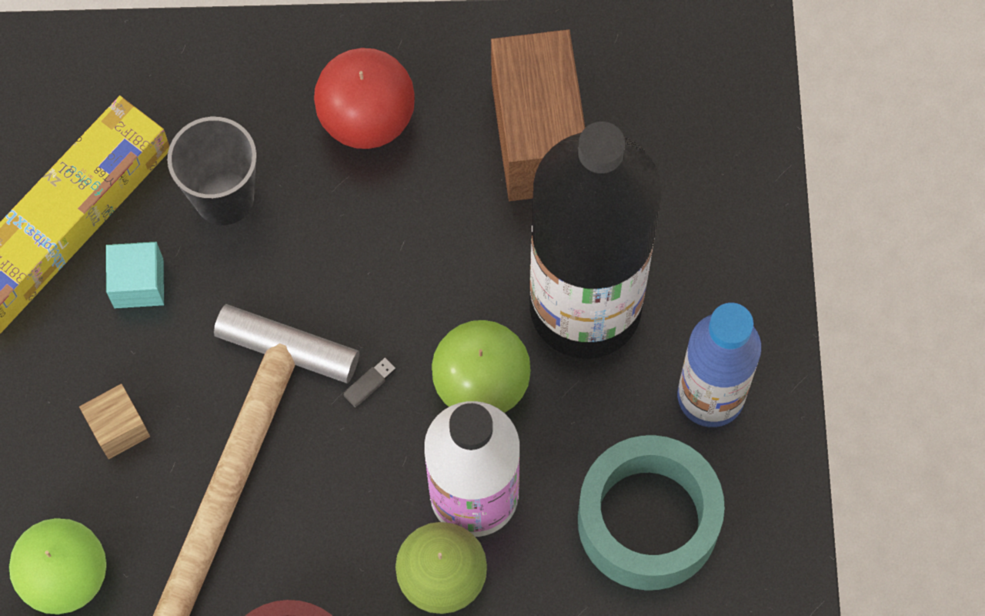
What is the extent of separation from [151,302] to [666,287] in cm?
40.2

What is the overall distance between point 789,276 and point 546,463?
245 mm

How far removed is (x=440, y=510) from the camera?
1649 millimetres

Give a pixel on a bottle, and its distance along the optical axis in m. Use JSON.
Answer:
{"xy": [592, 240], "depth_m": 1.506}

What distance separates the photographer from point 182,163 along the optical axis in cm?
173.0

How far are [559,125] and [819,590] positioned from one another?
40.2cm

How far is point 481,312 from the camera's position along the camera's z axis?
1743 mm

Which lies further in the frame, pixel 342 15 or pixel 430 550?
pixel 342 15

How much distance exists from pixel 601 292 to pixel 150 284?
361 mm

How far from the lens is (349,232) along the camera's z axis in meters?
1.767

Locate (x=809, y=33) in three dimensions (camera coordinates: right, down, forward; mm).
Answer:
(395, -341, 2777)

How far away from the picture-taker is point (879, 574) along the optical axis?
8.347 ft

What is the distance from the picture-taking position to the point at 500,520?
1.663 m

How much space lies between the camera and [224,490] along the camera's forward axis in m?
1.669

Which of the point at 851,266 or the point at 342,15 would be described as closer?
the point at 342,15

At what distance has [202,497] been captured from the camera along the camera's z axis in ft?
5.557

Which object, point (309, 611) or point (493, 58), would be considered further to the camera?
point (493, 58)

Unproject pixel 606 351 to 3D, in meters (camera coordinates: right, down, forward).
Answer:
(0.088, 0.034, 1.721)
